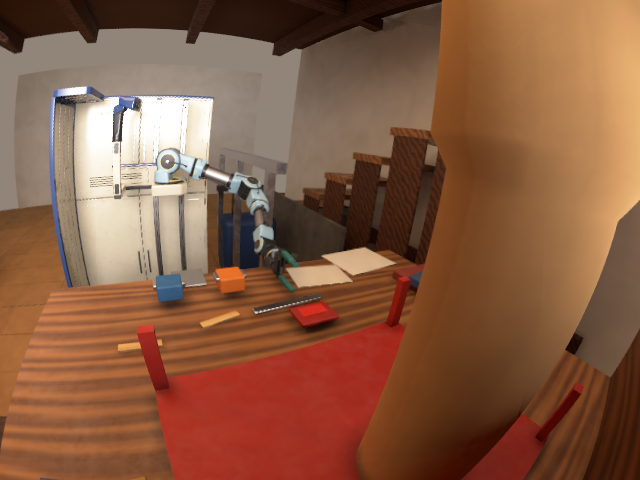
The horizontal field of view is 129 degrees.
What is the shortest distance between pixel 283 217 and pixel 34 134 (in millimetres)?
5509

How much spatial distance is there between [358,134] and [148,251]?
226.9 cm

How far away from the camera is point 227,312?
0.78 meters

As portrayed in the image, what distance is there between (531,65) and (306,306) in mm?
777

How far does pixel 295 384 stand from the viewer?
1.705 ft

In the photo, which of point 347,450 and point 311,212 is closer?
point 347,450

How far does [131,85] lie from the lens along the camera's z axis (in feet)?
13.40

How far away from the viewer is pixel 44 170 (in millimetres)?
3614

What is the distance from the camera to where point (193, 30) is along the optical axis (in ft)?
7.53

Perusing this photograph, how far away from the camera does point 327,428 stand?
0.42 metres

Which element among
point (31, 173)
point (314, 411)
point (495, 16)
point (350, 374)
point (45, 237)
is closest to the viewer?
point (495, 16)

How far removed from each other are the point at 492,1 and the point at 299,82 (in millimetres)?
4234

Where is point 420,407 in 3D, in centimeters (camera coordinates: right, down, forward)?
(9.9, 16.6, 23.6)

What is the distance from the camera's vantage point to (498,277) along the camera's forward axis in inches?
6.86

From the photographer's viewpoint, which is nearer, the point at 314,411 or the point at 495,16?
the point at 495,16

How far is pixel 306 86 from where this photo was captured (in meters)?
3.59

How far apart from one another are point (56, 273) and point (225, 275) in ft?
8.37

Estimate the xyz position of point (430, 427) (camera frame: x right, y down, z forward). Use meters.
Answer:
(0.110, 0.187, 0.227)

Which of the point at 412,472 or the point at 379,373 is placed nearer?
the point at 412,472

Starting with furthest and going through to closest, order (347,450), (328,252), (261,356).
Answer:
(328,252) > (261,356) > (347,450)

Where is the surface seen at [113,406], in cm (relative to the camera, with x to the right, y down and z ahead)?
(-41.1, 33.1, 39.3)

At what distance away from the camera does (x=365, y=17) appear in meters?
1.91

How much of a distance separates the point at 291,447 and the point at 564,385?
0.78 m
